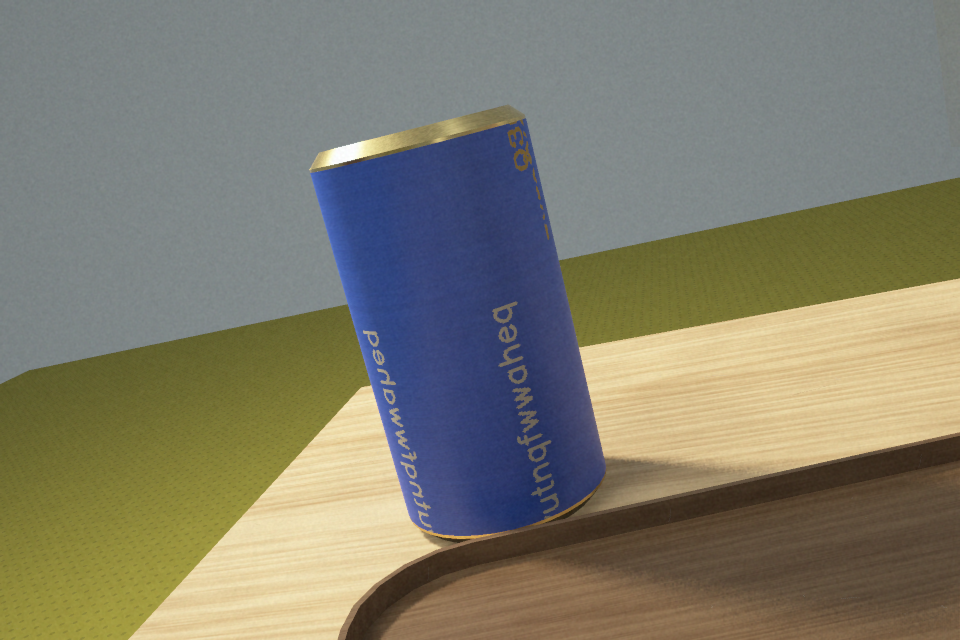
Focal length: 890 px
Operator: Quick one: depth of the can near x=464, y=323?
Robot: Roughly 243mm
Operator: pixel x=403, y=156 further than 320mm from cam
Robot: No
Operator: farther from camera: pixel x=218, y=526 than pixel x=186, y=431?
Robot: No
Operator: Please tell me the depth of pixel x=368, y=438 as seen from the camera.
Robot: Roughly 383mm
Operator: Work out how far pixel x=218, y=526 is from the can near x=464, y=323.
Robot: Roughly 2267mm
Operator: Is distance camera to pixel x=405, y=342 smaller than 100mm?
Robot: No
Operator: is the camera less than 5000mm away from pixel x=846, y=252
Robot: Yes
